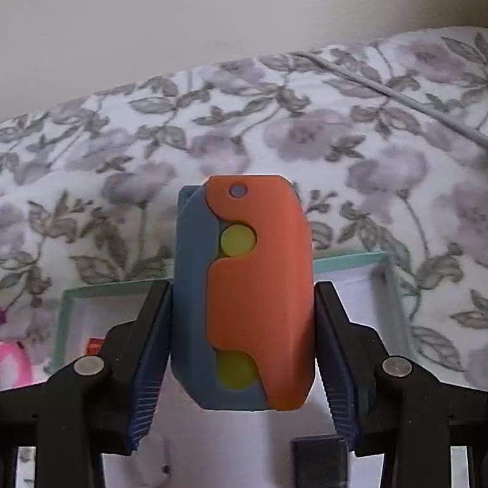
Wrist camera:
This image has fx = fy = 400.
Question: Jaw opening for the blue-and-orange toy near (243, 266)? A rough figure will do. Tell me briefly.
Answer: About 4 cm.

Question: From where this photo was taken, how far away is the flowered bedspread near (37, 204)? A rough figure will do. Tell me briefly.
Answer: Somewhere near 37 cm.

